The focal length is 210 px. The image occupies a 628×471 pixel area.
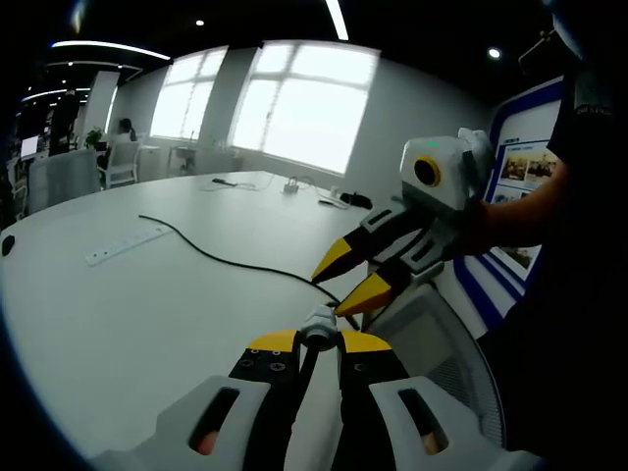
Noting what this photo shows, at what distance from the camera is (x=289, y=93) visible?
2.293 metres

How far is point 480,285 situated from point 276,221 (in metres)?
1.743

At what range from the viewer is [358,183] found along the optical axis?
7.691ft

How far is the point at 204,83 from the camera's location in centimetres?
253.7

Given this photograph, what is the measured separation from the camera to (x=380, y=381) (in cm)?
6.1

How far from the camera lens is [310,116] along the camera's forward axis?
7.601 feet

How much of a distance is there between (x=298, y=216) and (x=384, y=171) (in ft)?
5.335

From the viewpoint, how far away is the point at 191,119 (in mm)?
2785

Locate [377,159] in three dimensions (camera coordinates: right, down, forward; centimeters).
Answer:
(68.2, -89.7, 219.4)

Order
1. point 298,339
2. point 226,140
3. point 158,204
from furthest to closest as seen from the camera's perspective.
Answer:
1. point 226,140
2. point 158,204
3. point 298,339

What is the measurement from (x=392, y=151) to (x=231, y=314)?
7.641 feet

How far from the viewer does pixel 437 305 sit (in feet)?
0.921

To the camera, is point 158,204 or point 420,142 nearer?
point 420,142

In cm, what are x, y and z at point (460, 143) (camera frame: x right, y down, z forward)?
(12.3, -8.1, 13.4)

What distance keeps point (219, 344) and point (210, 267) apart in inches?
8.64

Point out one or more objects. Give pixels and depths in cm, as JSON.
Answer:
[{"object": "gland", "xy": [318, 324], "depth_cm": 10.8}]

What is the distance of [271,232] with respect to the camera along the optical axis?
728 mm

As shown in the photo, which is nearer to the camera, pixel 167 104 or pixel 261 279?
pixel 261 279
